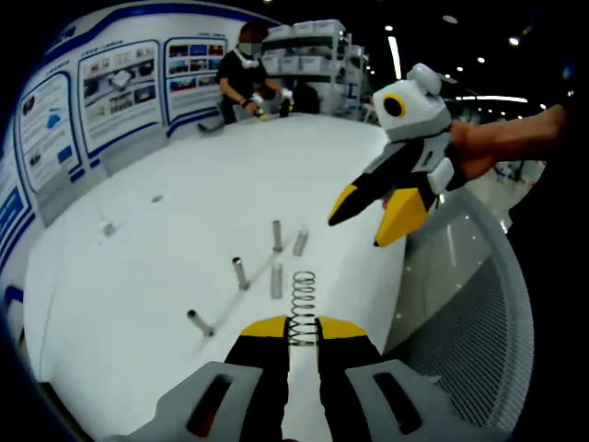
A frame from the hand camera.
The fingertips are 12.1cm off the table.
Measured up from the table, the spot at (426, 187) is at 18.7cm.
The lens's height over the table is 24.0cm.
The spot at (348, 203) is 14.0cm above the table.
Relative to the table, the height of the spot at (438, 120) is 23.8cm.
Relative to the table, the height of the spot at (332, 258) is 0.0cm.
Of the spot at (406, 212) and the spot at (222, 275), the spot at (406, 212) is higher.
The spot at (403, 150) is 19.3cm above the table.
